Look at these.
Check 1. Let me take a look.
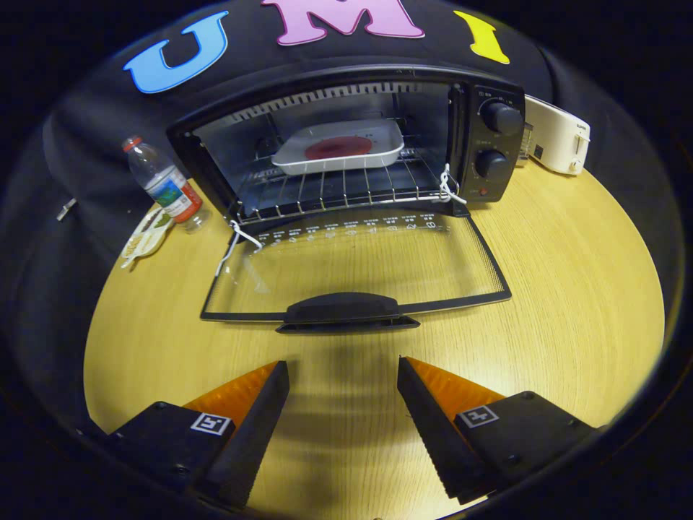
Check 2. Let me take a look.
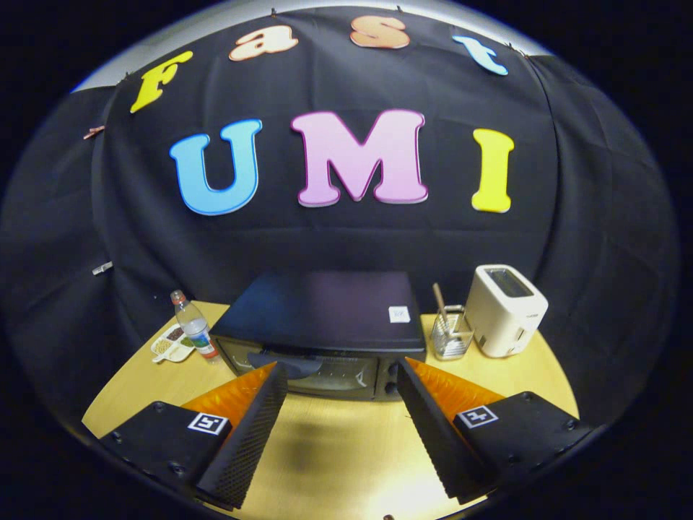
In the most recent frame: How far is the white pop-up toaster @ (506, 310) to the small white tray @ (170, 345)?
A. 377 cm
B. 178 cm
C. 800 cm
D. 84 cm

D.

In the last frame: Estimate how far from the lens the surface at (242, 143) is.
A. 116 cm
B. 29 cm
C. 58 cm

C.

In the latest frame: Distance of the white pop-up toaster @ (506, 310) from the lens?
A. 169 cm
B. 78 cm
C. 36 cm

C.

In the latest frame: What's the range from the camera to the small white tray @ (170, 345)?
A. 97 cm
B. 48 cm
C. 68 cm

B.

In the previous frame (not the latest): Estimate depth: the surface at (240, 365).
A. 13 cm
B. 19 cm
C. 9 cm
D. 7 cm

B.

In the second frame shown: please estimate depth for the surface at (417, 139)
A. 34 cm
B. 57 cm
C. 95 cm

B.

